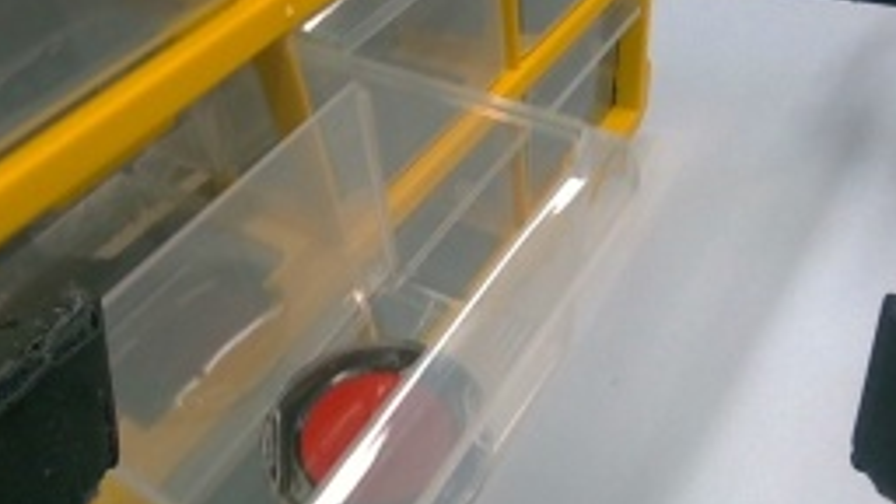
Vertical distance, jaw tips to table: 8.6 inches.
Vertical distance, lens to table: 12.0 inches.
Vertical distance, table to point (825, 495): 0.0 inches.
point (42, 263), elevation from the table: 7.6 inches.
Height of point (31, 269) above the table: 7.6 inches.
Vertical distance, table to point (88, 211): 7.7 inches.
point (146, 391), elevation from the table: 6.5 inches.
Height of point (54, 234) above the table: 7.7 inches.
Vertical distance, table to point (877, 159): 0.0 inches.
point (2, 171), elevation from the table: 8.5 inches.
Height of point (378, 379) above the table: 5.1 inches.
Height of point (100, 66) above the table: 8.8 inches.
